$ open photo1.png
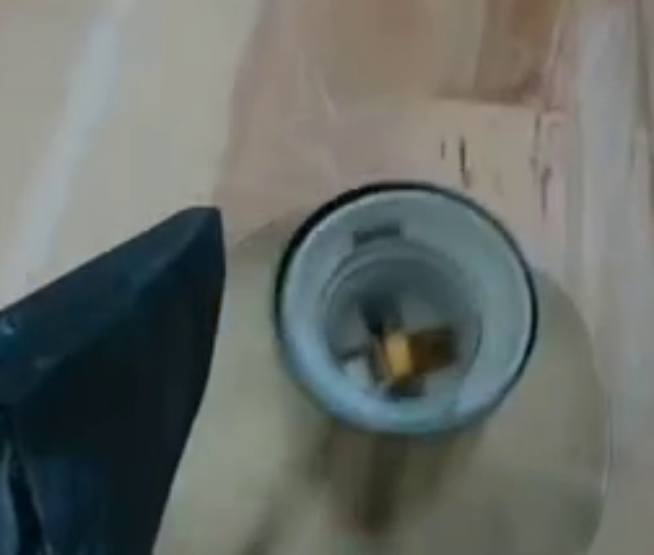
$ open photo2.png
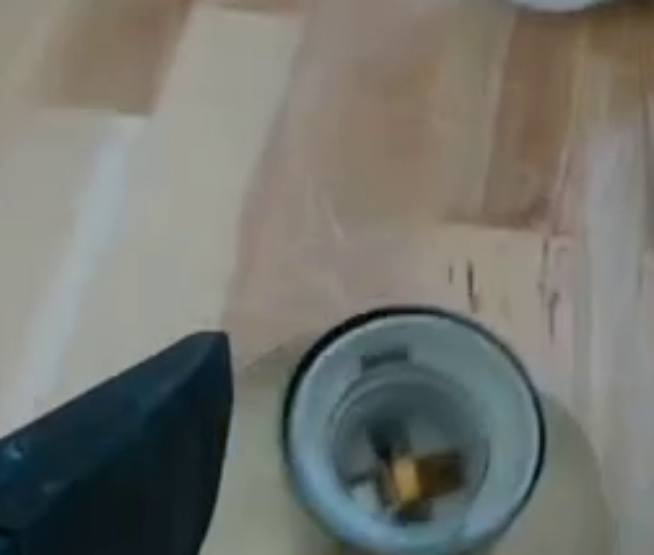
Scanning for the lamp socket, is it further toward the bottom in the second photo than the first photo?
yes

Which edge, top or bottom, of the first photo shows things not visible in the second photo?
bottom

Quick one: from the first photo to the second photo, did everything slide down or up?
down

